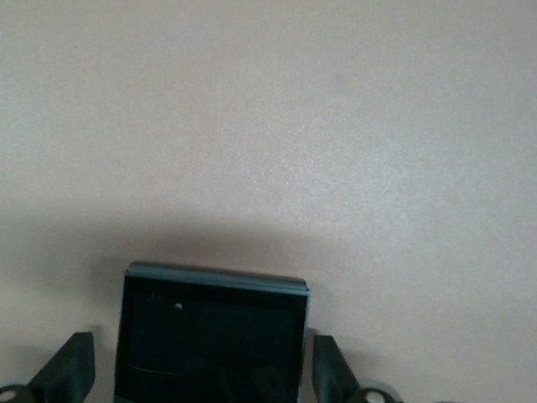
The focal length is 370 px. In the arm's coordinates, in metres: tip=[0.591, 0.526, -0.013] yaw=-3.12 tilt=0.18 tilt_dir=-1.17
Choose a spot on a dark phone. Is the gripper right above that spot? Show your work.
Dark phone: pixel (210, 355)
Spot straight below the gripper: (206, 342)
Gap right in the image ≈ 0.004 m
Gap up in the image ≈ 0.003 m
Image right, in the arm's axes = (cos(yaw), sin(yaw)) = (cos(-3.12), sin(-3.12)) = (-1.000, -0.022)
Image up, in the arm's axes = (-sin(yaw), cos(yaw)) = (0.022, -1.000)
Move = gap right × image right + gap up × image up = 0.004 × (-1.000, -0.022) + 0.003 × (0.022, -1.000) = (-0.004, -0.003) m
Target = tip + move = (0.591, 0.526) + (-0.004, -0.003) = (0.587, 0.523) m
Length of the move = √((-0.004)² + (-0.003)²) = 0.005 m
Lined up (within 0.02 m)? 0.005 < 0.02, so yes
